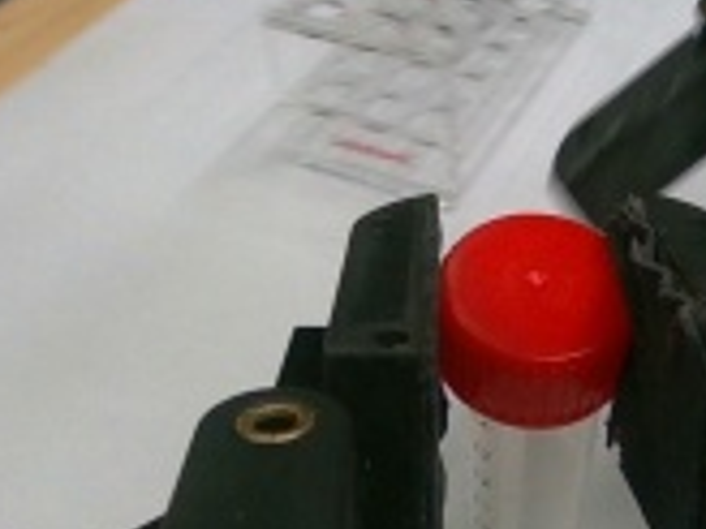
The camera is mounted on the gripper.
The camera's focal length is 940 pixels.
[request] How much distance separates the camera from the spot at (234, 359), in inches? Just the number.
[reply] 13
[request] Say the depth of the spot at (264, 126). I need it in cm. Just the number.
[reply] 43
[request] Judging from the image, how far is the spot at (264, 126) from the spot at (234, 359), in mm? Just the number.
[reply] 134
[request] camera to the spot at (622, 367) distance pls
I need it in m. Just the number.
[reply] 0.09
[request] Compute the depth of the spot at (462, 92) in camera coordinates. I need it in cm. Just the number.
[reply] 42
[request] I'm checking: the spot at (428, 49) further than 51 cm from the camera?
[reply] no
